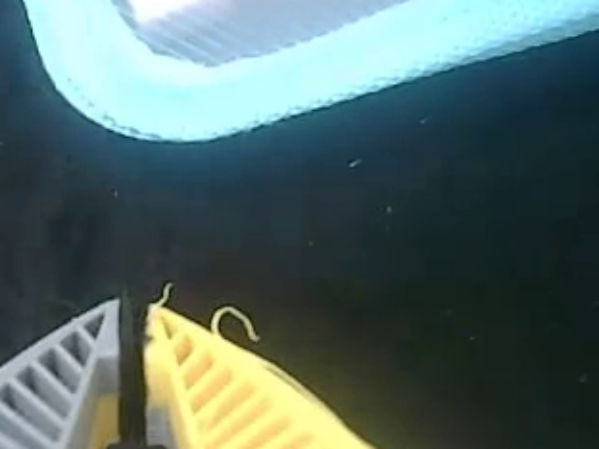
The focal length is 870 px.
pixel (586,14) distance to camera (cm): 14.4
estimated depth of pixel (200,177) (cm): 15.0
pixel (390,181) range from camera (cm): 15.3
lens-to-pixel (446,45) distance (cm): 14.3
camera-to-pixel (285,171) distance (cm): 15.2
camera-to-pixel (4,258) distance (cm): 14.7
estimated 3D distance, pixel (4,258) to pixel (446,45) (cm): 8.2
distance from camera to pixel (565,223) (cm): 15.4
